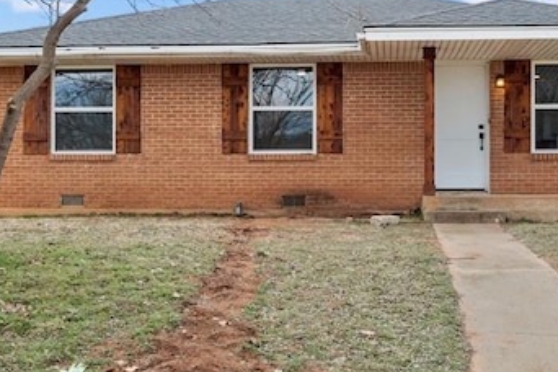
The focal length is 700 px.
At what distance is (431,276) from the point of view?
6.19m

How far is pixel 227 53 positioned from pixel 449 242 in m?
4.85

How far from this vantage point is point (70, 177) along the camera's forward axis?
12.0 meters

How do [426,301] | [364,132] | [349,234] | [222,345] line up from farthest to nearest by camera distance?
[364,132] → [349,234] → [426,301] → [222,345]

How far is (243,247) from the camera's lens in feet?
25.2

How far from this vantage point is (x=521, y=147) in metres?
10.9

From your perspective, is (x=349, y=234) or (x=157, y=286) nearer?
(x=157, y=286)

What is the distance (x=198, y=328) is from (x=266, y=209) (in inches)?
268

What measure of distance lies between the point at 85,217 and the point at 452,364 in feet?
26.9

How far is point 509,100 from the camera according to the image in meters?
10.9

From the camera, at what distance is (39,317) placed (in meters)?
4.81

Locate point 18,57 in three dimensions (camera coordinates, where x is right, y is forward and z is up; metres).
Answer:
(-4.07, 11.49, 2.02)

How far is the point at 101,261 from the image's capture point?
6341 millimetres

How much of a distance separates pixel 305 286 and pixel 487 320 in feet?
5.11

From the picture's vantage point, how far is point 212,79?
456 inches

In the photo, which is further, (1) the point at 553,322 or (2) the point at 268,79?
(2) the point at 268,79

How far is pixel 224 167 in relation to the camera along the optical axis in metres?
11.6

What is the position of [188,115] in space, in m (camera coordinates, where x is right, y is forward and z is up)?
(-1.46, 11.67, 1.16)

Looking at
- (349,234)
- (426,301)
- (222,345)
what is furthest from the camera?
(349,234)

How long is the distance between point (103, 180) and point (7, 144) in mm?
5522

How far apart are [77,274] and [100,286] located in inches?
14.0

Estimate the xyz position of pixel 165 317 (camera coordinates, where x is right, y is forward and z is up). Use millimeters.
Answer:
(-759, 4878, -887)

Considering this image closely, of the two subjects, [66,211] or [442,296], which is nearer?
[442,296]
